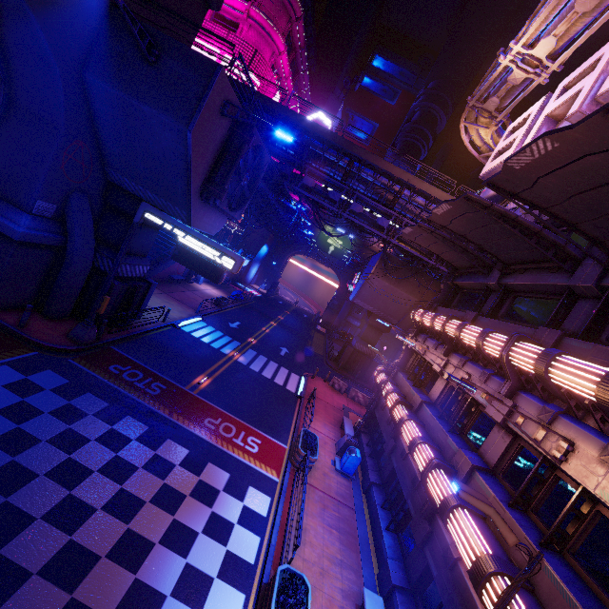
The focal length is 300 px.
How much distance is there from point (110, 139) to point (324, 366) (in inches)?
1043

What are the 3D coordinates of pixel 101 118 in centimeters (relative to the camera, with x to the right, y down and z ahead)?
(-880, -806, 1319)

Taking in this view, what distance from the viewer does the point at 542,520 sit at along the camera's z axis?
24.1 ft

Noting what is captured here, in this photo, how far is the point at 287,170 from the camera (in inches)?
1096

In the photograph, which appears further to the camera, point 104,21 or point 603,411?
point 104,21

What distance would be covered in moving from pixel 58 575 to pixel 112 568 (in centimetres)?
107

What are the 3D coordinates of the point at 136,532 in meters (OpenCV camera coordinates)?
(-4.52, 6.14, 8.20)

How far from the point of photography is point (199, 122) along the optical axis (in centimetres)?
1197

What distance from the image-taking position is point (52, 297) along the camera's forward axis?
1470 cm

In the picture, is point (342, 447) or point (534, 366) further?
point (342, 447)

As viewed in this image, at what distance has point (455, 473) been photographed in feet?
31.5

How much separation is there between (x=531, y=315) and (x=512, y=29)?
3099 inches

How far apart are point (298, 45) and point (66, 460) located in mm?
54821

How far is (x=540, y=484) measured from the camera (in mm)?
7617

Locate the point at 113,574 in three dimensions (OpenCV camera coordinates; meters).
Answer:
(-4.46, 6.31, 7.12)

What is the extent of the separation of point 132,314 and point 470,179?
79246mm

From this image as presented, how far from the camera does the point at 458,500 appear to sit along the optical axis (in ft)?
26.7

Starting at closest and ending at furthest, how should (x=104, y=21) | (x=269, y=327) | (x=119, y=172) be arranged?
(x=104, y=21) → (x=119, y=172) → (x=269, y=327)

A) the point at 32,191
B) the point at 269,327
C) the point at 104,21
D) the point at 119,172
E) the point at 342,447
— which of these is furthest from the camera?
the point at 269,327

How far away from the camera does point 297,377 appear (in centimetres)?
2573

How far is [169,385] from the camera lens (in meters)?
15.2

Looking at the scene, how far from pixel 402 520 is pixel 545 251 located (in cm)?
1122

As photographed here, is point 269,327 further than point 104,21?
Yes
